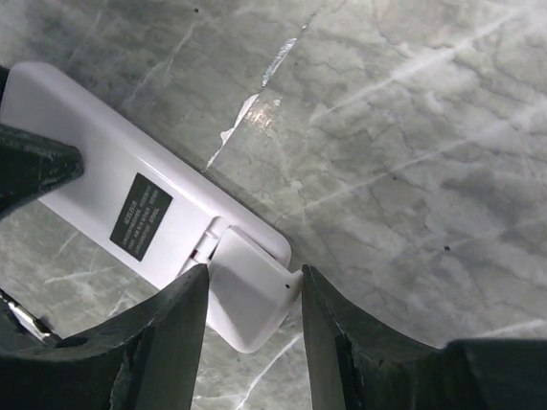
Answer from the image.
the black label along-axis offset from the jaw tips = 2.1 centimetres
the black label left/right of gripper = left
